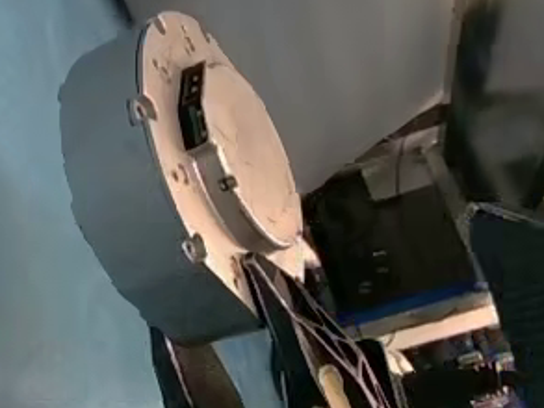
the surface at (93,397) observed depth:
35.5 cm.
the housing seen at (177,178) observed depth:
15.6 cm.
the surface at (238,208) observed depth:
17.3 cm.
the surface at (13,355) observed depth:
27.5 cm.
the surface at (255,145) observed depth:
21.2 cm.
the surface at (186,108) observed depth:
17.5 cm.
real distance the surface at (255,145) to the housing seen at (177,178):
5.9 cm.
